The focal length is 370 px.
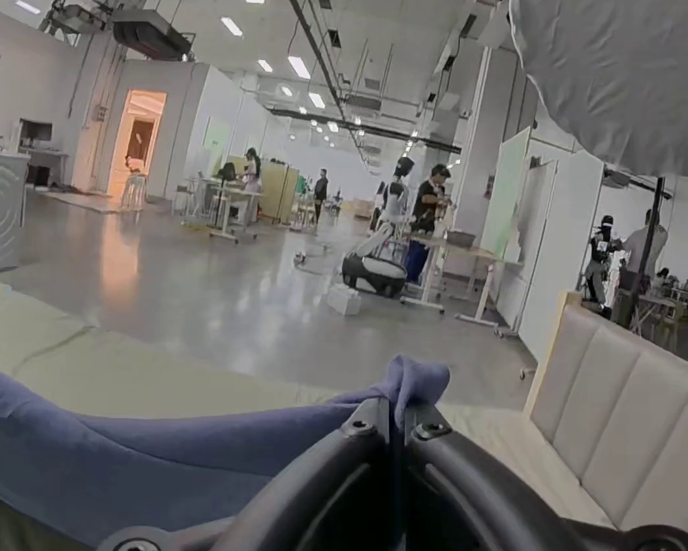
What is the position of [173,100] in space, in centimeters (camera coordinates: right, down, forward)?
(-346.0, -331.5, 633.2)

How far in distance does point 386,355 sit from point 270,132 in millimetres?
5965

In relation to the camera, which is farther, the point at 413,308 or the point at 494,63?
the point at 494,63

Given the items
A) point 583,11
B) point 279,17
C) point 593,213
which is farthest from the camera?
point 279,17

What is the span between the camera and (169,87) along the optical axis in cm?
629.5

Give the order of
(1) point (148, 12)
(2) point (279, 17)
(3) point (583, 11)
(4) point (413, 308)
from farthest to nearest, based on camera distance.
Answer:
(2) point (279, 17) > (1) point (148, 12) > (4) point (413, 308) > (3) point (583, 11)

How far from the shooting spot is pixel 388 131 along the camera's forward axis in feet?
22.134

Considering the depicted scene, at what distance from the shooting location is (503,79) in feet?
16.867

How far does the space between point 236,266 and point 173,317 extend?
5.854 ft

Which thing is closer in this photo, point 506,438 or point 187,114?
point 506,438

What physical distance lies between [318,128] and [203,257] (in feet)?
13.442

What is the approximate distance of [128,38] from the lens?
524.3 centimetres

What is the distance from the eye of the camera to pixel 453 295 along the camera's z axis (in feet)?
15.368

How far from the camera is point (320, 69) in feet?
22.635

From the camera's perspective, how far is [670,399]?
448 millimetres

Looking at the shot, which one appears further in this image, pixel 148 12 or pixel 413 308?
pixel 148 12

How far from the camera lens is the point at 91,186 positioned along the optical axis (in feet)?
21.344

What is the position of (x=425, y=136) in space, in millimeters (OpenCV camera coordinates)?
(1554, -2694, 6737)

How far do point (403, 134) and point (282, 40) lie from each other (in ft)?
10.616

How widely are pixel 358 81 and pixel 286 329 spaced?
639.1 cm

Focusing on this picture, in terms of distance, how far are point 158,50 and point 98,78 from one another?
1398 mm

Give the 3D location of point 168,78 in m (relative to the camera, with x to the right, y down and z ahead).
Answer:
(-3.647, -3.783, 6.259)

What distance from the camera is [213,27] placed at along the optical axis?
20.765 feet
